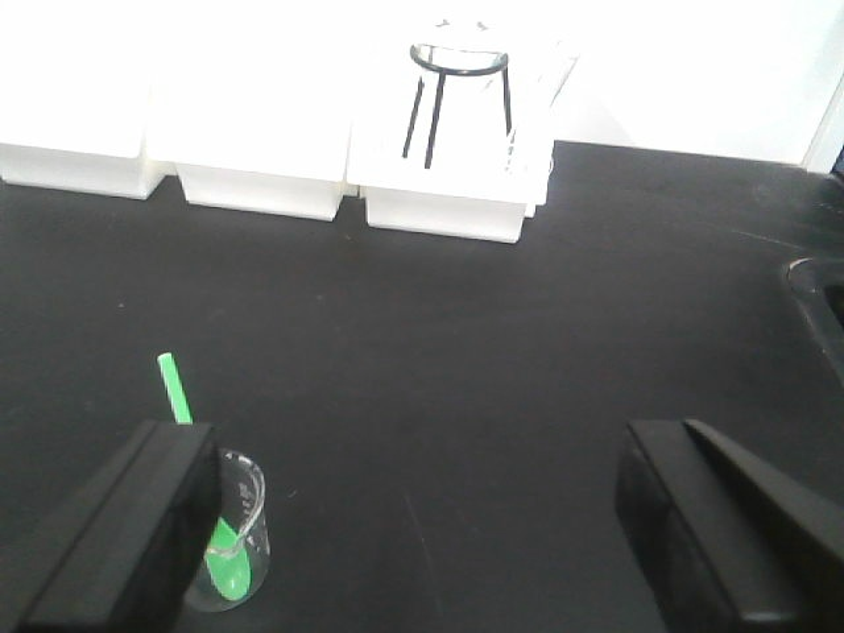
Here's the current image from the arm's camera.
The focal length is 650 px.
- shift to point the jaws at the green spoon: Left 0.09 m; down 0.17 m
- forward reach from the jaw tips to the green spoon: 0.15 m
